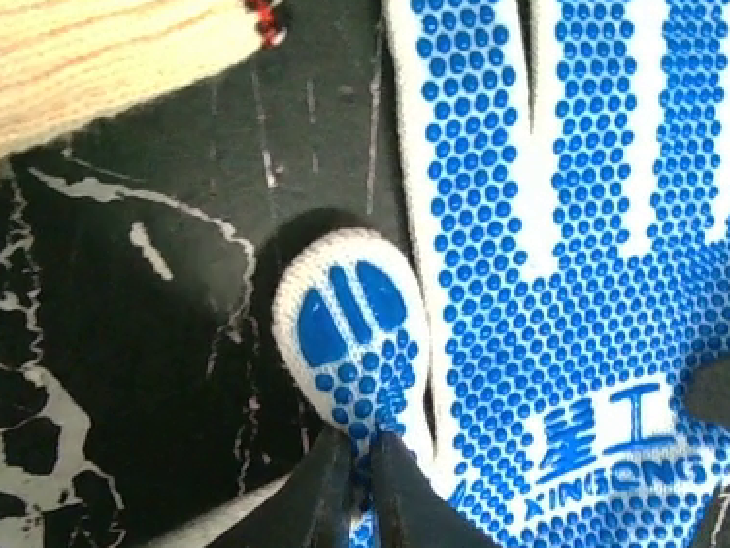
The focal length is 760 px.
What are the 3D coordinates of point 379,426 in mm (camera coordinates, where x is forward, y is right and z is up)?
(143, 3, -29)

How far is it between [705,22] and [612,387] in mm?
81

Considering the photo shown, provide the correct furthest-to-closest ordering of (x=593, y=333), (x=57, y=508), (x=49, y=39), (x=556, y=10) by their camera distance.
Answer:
(x=593, y=333)
(x=556, y=10)
(x=57, y=508)
(x=49, y=39)

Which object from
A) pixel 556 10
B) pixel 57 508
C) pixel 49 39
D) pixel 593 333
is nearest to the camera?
pixel 49 39

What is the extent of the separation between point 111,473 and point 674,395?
0.13 m

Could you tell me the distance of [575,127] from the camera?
156 mm

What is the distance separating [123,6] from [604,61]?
0.10m

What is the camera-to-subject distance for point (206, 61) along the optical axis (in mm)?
109

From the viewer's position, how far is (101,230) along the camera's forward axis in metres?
0.12

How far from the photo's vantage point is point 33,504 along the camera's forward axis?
0.13 metres

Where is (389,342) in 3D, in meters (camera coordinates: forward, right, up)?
(0.140, 0.004, -0.013)

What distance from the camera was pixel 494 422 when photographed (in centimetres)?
16.2

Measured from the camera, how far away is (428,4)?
0.445 feet

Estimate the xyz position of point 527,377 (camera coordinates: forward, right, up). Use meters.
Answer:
(0.163, 0.035, -0.022)

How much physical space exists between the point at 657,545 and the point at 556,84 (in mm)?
113

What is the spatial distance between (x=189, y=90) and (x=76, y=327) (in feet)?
0.14

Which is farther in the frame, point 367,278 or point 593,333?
point 593,333

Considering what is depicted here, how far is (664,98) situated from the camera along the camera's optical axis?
165mm

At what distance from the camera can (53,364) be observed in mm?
123

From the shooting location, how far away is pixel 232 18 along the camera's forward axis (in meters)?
0.11

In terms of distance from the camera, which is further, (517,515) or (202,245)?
(517,515)

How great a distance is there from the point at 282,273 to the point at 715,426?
123 mm

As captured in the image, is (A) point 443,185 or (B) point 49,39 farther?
(A) point 443,185
